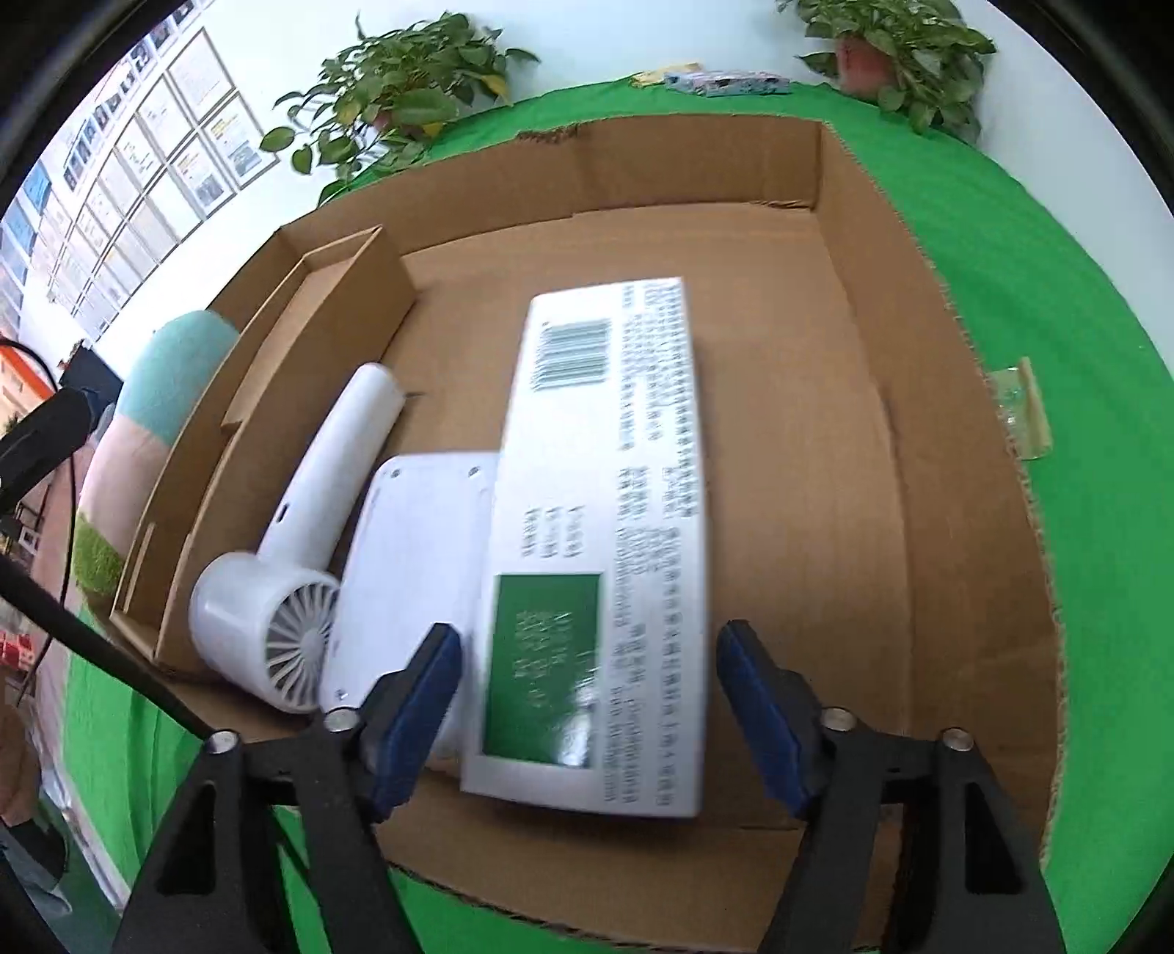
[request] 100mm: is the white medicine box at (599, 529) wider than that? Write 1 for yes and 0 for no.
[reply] 0
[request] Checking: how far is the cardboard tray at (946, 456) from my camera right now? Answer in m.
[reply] 0.111m
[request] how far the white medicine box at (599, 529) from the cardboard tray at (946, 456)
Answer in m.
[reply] 0.115m
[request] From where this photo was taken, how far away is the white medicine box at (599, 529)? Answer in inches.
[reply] 5.0in
